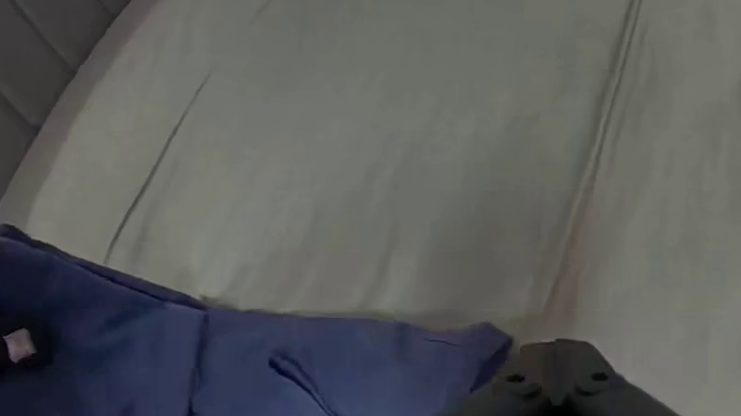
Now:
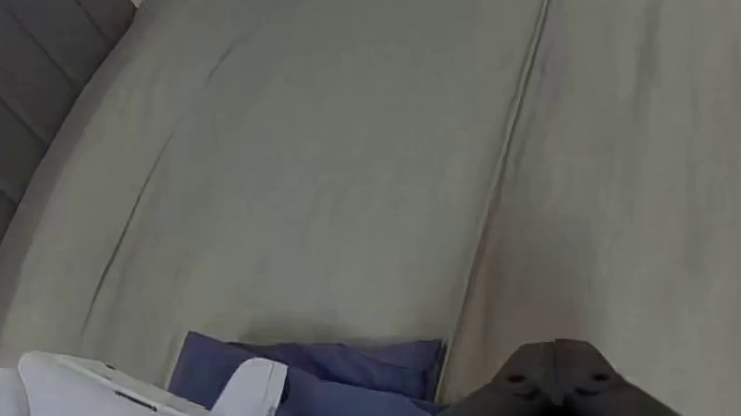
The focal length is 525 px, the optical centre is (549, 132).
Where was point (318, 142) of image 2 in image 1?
[381, 94]
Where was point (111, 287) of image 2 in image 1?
[133, 229]
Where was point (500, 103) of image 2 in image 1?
[593, 73]
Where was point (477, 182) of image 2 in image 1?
[566, 157]
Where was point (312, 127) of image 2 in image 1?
[374, 77]
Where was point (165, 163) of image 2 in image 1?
[202, 100]
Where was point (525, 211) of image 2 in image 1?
[621, 194]
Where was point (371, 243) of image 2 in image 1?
[440, 212]
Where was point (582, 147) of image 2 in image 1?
[684, 131]
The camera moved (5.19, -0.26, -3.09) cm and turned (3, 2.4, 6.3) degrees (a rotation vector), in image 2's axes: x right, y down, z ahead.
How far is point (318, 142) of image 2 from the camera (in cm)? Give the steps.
Same point in image 1: (381, 94)
Lens distortion: too large to triangulate
Estimated depth ≈ 46.0 cm
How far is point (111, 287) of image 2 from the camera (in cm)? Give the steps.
Same point in image 1: (133, 229)
Lens distortion: too large to triangulate
Estimated depth ≈ 42.4 cm
